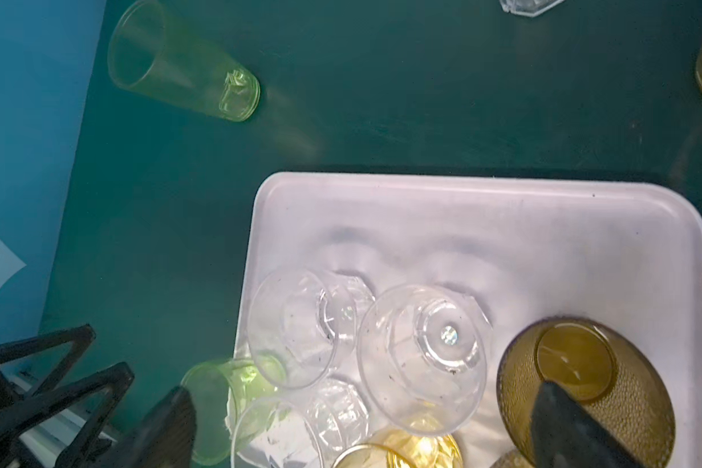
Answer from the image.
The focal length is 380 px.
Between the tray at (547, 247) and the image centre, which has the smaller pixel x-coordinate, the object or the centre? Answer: the centre
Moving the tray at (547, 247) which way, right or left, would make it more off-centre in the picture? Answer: right
